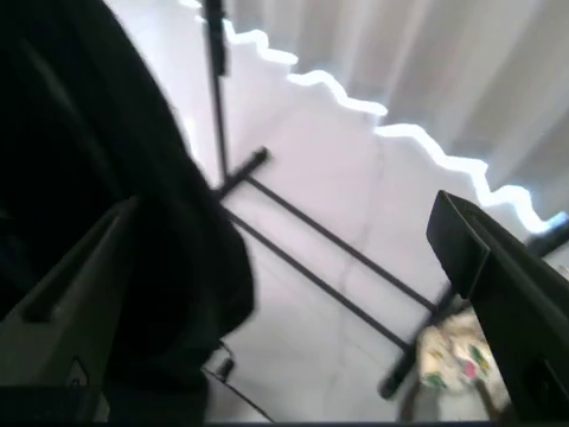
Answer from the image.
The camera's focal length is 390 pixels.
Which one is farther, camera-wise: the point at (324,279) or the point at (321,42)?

The point at (321,42)

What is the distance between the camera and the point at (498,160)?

About 1.22 m

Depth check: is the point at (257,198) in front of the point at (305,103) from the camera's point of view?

Yes

